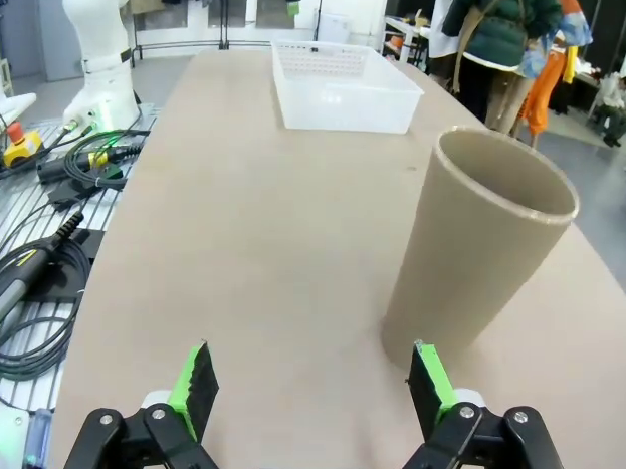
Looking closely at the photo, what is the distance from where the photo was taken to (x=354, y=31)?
3689 millimetres

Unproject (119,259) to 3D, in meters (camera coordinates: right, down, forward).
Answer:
(-0.177, 0.022, 0.300)

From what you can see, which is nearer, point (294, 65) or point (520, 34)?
point (294, 65)

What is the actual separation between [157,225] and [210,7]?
3.908 m

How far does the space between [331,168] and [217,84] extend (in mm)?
353

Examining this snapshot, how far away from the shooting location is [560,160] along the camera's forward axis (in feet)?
9.377

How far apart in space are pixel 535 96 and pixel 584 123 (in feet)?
9.978

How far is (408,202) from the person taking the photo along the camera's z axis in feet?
1.354

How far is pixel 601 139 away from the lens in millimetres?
3848

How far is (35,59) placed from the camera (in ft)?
10.494

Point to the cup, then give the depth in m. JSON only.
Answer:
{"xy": [479, 248], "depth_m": 0.159}

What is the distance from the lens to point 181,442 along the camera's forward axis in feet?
0.253

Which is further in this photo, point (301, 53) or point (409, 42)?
point (409, 42)

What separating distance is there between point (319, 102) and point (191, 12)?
3770mm

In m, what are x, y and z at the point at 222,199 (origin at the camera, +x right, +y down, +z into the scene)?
(-0.096, -0.038, 0.379)

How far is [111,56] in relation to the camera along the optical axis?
61.9 centimetres

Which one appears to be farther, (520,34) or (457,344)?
(520,34)

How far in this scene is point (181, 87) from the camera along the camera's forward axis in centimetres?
62.5
